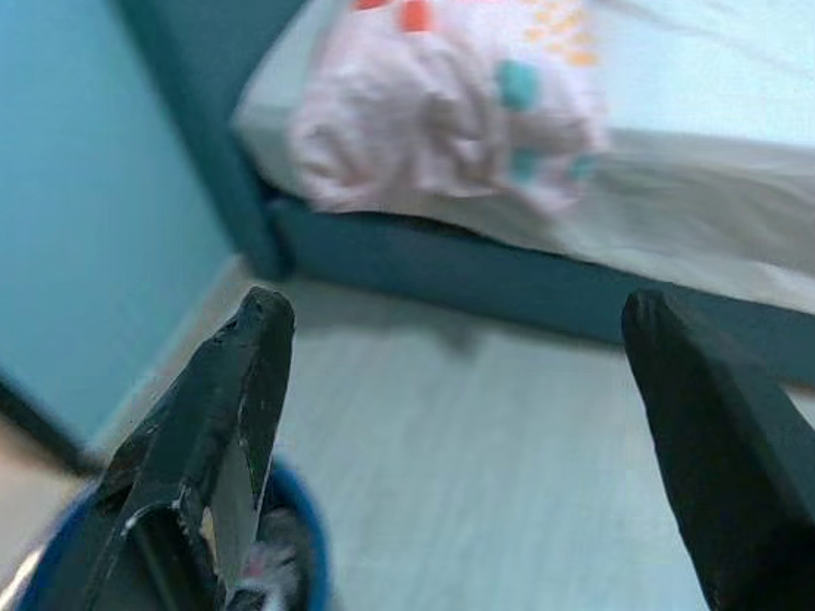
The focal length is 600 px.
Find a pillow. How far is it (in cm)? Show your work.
Position in the image: (451, 88)
Endpoints: (317, 61), (596, 61)
Size in pixels = 596 − 317 = 279 px
Actual size ≈ 30.6 cm
Depth = focal length × actual size / size in pixels = 600 × 30.6 / 279 = 65.8 cm
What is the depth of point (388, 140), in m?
0.683
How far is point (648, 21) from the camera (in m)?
0.813
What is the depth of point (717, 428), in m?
0.076
